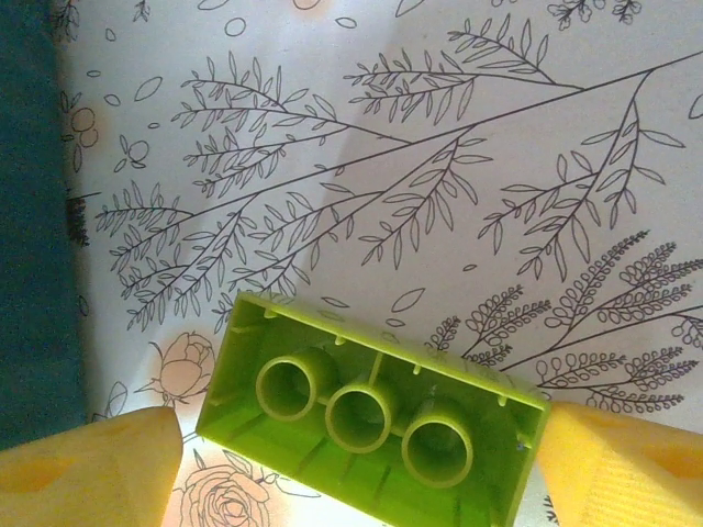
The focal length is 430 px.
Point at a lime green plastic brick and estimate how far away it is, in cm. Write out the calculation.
Location: (455, 416)
Opposite edges: (217, 366), (526, 477)
Size in the image = sqrt((526 - 217)**2 + (477 - 366)**2) = 328 px
True size ~ 6.8 cm
Depth = focal length * true size / size in the image = 430 * 6.8 / 328 = 8.9 cm
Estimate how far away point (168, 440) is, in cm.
8.9
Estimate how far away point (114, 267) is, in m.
0.12
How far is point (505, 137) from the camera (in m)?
0.10
